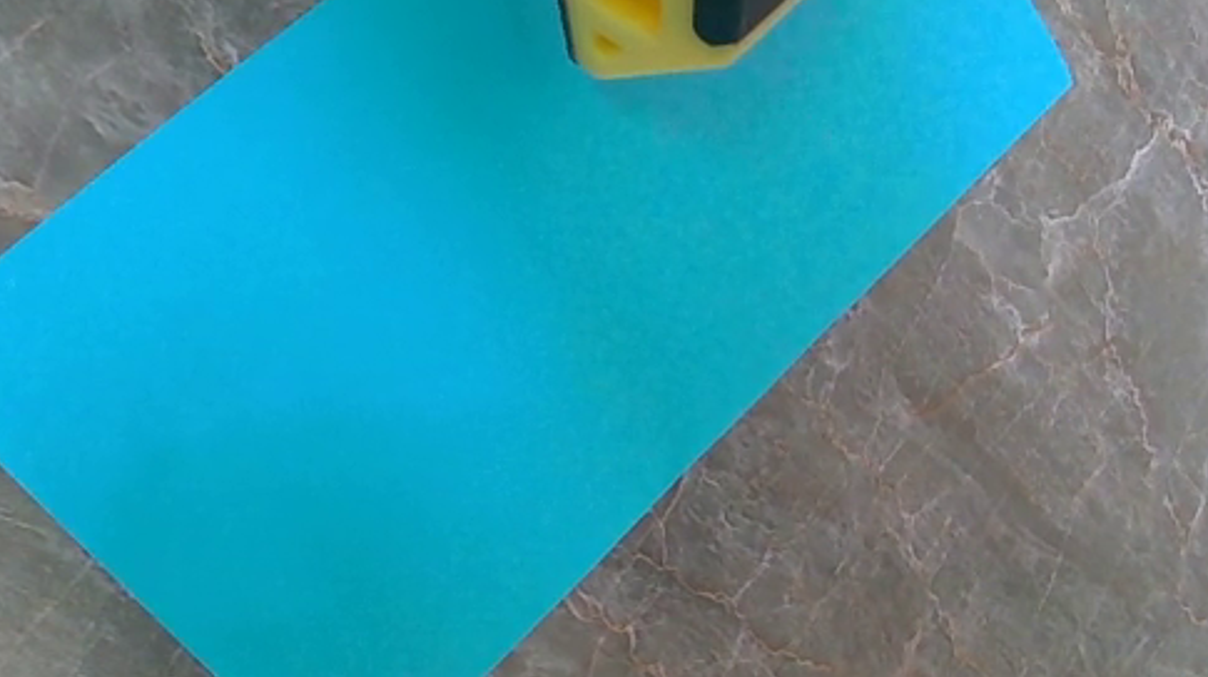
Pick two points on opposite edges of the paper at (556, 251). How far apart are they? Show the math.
Actual span ~ 9.0 cm
Opposite edges: (315, 9), (730, 425)
Span in pixels = sqrt((730 - 315)**2 + (425 - 9)**2) = 588 px
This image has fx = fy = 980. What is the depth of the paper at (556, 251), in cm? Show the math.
Distance = focal length * actual span / span in pixels = 980 * 9.0 / 588 = 15.0 cm
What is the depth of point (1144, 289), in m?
0.217
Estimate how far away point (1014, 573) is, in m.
0.211
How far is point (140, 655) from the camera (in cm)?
15.0
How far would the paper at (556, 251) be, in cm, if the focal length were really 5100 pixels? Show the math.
Distance = focal length * actual span / span in pixels = 5100 * 9.0 / 588 = 78.1 cm
